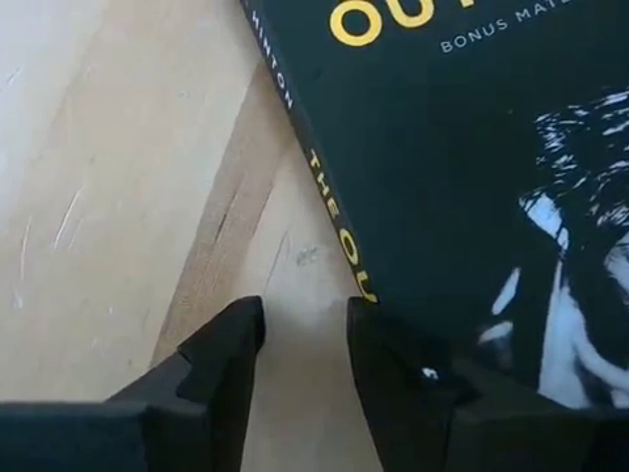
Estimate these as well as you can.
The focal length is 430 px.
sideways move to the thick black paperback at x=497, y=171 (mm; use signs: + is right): +43
